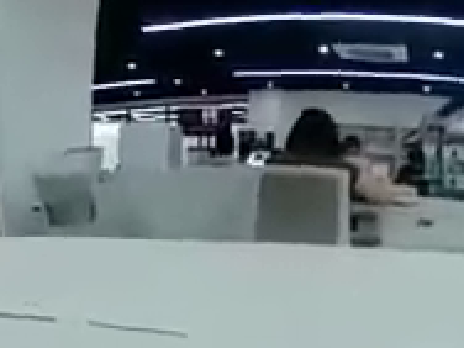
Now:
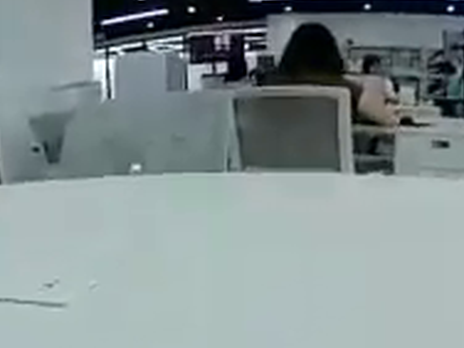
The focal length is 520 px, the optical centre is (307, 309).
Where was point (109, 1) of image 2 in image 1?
[105, 67]
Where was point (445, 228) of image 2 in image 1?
[461, 290]
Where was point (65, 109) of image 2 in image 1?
[71, 172]
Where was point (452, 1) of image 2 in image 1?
[429, 81]
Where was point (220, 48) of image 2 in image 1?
[208, 122]
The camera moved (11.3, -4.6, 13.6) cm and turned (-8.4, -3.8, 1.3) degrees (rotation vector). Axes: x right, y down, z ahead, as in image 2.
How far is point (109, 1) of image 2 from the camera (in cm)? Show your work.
Match in image 1: (105, 67)
Lens distortion: too large to triangulate
Depth ~ 477.3 cm
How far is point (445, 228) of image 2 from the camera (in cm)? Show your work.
Match in image 1: (461, 290)
Lens distortion: too large to triangulate
Depth ~ 57.0 cm
